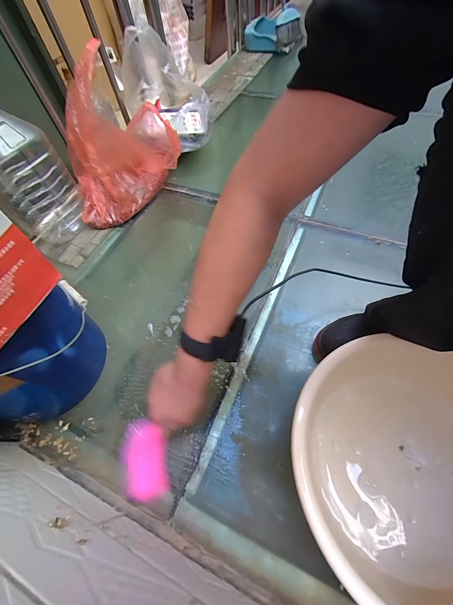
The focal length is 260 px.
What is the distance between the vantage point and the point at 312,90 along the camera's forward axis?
187mm

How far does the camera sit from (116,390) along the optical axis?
50.9 cm

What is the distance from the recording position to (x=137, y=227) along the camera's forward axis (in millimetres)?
765

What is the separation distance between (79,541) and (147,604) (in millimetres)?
96

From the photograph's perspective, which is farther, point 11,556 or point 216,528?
point 216,528

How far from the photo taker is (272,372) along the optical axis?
1.659 ft

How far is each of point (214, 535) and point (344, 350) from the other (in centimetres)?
33.5

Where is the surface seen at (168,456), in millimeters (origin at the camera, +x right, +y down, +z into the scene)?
(-98, 260, 446)

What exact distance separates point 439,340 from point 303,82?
0.361 metres

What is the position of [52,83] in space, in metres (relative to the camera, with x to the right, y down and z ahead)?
(-0.475, -0.599, 0.721)

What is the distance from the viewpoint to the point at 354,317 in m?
0.503

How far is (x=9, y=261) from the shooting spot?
0.257 meters

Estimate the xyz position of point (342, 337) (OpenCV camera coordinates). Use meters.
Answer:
(0.210, 0.062, 0.477)

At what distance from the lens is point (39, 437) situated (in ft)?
1.565

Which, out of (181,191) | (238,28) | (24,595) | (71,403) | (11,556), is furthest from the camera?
(238,28)

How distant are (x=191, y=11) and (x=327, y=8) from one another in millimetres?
2782

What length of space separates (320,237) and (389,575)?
1.999 feet

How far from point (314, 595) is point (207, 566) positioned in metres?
0.145

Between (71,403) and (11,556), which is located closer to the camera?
(11,556)

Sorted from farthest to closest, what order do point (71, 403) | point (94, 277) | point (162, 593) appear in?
point (94, 277) > point (71, 403) > point (162, 593)

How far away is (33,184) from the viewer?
62.7 cm

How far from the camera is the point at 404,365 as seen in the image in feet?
1.485

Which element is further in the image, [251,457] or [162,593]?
[251,457]
